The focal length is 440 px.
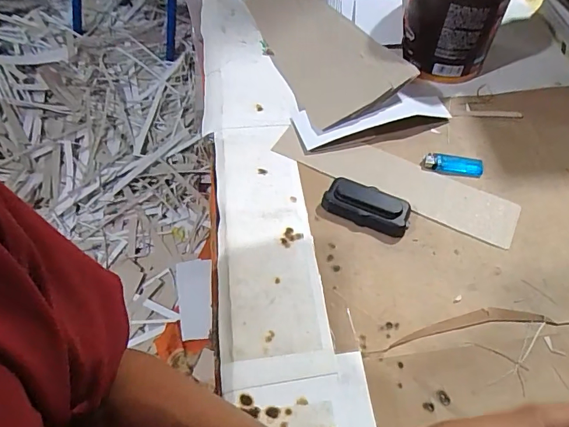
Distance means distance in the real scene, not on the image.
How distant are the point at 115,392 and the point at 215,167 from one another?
31.6 cm

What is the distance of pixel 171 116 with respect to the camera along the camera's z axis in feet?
5.021

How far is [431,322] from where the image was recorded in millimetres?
461

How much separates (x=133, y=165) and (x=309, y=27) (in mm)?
903

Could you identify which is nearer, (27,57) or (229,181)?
(229,181)

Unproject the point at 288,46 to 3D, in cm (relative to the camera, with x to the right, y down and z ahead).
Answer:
(0.7, -28.5, 74.6)

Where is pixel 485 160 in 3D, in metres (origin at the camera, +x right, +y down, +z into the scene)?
(0.291, -0.077, 0.610)

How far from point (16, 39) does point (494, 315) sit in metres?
1.758

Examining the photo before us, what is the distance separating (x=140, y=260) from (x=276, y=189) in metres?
0.865

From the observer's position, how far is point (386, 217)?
52.0cm

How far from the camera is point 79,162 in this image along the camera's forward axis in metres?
1.450

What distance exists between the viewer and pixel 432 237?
530mm

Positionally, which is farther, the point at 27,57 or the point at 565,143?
the point at 27,57

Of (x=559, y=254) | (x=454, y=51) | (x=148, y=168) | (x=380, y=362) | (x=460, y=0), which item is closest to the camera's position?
(x=380, y=362)

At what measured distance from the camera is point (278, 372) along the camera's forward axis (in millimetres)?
434

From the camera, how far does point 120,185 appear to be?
141.2cm

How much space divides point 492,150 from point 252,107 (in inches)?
14.31

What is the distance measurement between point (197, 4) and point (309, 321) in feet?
2.766

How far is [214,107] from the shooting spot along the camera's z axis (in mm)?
665

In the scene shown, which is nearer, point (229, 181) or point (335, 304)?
point (335, 304)

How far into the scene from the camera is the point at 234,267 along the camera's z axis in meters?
0.501

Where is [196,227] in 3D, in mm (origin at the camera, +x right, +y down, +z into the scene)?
(-270, 43, 1373)

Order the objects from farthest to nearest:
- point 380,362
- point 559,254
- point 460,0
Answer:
point 460,0 > point 559,254 > point 380,362
